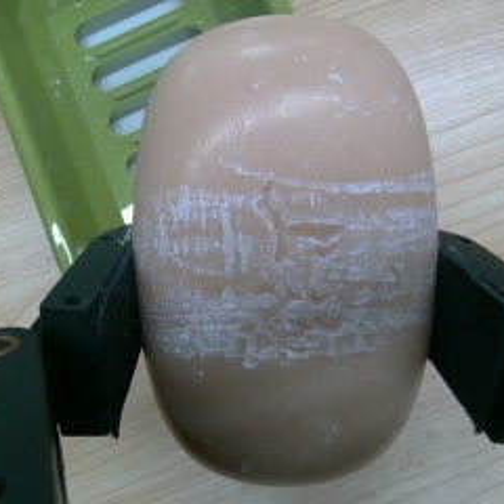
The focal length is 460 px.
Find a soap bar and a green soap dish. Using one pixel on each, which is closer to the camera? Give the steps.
Soap bar: pixel (286, 208), depth ≈ 6.5 cm
Green soap dish: pixel (76, 55), depth ≈ 16.5 cm
Comparison: 6.5 < 16.5
Answer: soap bar
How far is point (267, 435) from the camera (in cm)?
7.4
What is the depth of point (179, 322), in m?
0.07
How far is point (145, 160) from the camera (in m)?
0.07
